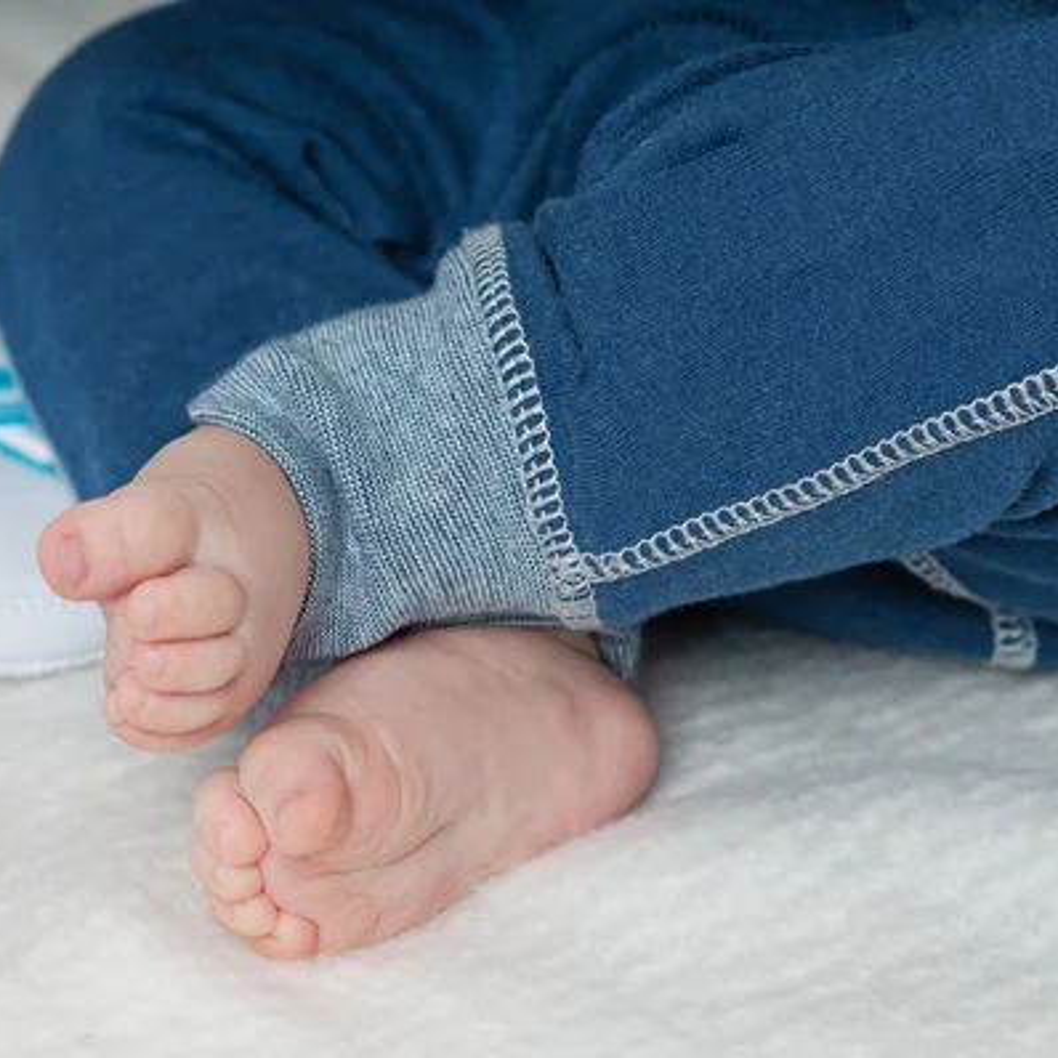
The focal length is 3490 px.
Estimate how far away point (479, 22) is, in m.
0.683
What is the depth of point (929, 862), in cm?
57.5
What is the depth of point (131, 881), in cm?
57.5
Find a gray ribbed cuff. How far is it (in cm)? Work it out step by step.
Pixel: (416, 463)
Edge pixels: (352, 315), (485, 623)
Size in the image = √((485 - 352)² + (623 - 315)²) = 335 px
Actual size ≈ 5.4 cm
Depth = focal length · actual size / size in the image = 3490 · 5.4 / 335 = 56.3 cm
